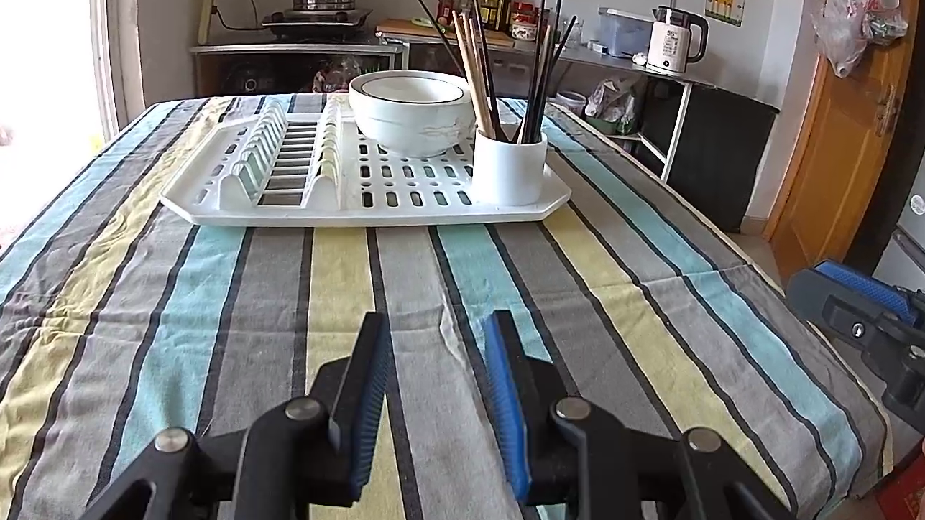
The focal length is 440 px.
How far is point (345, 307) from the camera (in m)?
0.284
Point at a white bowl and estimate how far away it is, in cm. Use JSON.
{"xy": [415, 113], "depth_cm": 43.9}
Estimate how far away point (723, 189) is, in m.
1.801
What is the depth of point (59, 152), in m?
1.199
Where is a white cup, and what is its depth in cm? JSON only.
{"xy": [507, 172], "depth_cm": 39.2}
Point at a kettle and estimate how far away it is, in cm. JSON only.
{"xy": [670, 39], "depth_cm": 128.0}
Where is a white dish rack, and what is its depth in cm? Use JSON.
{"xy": [275, 168], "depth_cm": 44.8}
